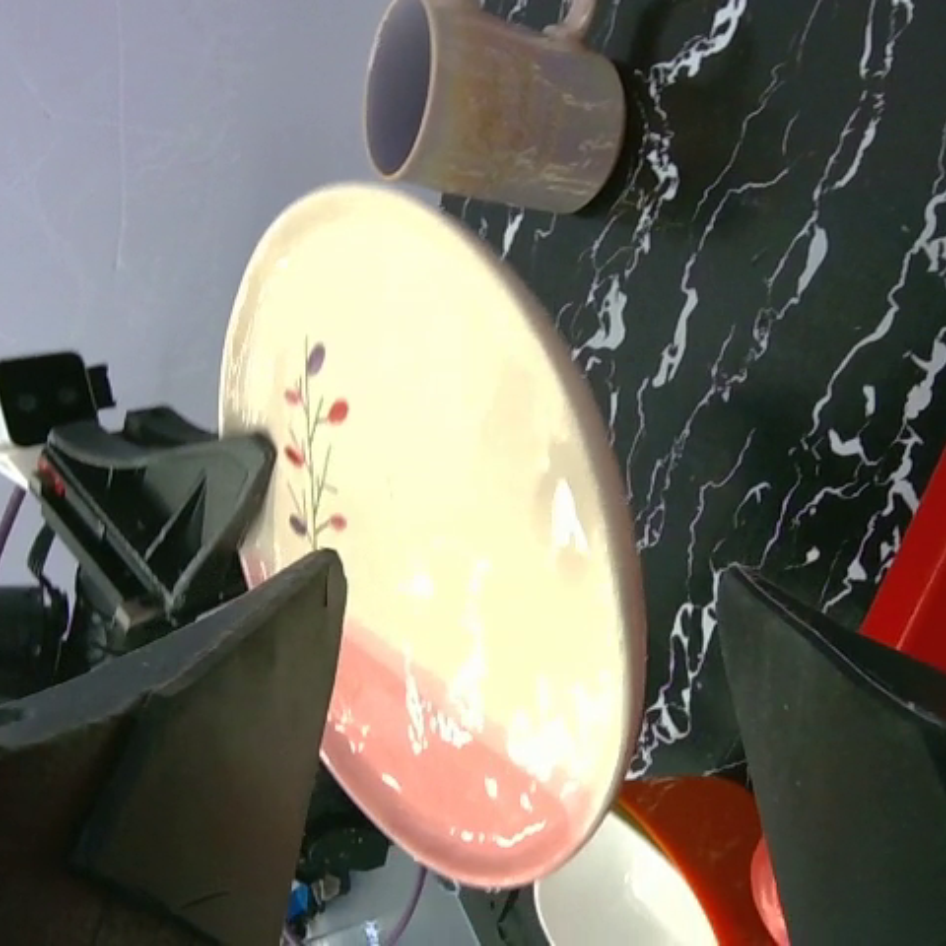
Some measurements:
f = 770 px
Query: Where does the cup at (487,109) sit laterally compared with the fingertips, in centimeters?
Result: Should be 2 centimeters left.
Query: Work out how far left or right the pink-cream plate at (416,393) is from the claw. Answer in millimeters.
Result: My estimate is 29 millimeters left.
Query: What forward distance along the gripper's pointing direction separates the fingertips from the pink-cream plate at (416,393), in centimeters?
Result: About 7 centimeters.
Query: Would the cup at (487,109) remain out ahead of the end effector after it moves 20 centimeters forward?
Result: yes
